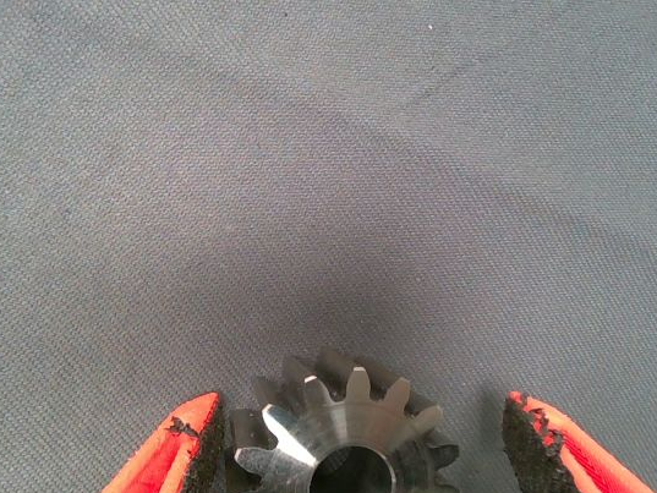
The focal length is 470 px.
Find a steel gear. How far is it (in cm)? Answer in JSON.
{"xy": [337, 483], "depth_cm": 8.7}
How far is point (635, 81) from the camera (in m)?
0.123
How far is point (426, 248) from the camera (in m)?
0.111
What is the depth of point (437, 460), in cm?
8.6
